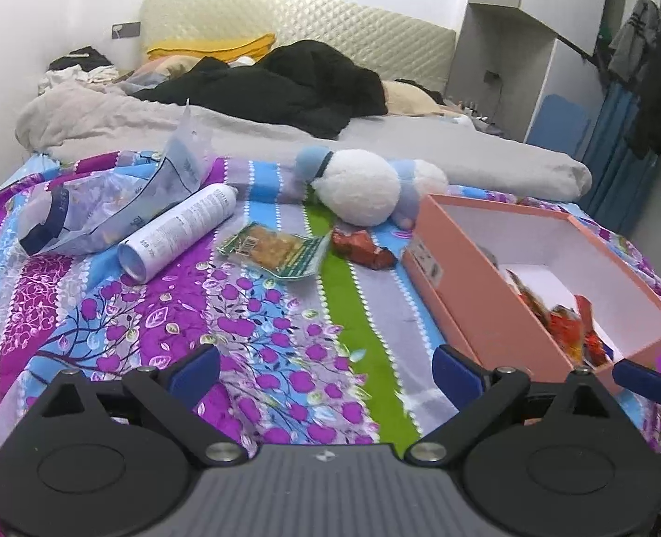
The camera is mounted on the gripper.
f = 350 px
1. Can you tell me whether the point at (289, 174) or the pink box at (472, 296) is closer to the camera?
The pink box at (472, 296).
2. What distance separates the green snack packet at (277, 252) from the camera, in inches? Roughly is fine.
18 in.
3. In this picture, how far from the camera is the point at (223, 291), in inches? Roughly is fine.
15 in.
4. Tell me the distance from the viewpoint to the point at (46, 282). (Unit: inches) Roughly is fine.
12 in.
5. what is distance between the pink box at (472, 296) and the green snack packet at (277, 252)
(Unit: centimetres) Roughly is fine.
25 cm.
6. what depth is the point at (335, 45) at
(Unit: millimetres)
1611 mm.
